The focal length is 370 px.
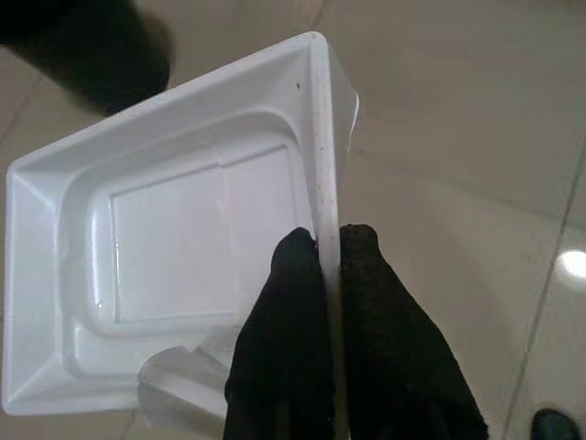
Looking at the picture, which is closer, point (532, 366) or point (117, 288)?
point (117, 288)

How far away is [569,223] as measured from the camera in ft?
2.034

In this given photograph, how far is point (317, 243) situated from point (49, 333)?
0.559ft

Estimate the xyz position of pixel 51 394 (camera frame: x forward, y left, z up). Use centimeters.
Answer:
(17.3, 11.6, -8.3)

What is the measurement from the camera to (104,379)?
17.2cm

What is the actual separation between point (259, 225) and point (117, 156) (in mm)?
77

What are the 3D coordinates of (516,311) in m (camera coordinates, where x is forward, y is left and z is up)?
(0.599, -0.362, -0.151)

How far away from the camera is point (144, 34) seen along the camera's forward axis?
2.560 ft

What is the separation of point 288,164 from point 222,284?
5.5 centimetres

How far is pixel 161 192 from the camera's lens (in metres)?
0.177

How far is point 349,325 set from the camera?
64 mm

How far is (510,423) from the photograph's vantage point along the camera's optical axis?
564 mm

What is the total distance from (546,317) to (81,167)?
68.2 centimetres

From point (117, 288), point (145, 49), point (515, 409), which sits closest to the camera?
point (117, 288)

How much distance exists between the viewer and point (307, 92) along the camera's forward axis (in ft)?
0.364

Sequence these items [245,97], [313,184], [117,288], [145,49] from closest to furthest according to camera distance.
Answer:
1. [313,184]
2. [245,97]
3. [117,288]
4. [145,49]

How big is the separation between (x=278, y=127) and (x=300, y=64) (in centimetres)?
3.2

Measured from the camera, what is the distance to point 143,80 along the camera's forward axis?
2.619ft

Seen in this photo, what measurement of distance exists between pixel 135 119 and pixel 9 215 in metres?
0.088

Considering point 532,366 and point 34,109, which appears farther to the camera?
point 34,109

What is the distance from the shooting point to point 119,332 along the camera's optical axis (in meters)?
0.182

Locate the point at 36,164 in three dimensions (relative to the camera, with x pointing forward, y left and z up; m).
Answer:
(0.177, 0.126, 0.027)

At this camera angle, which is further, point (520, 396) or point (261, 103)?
point (520, 396)
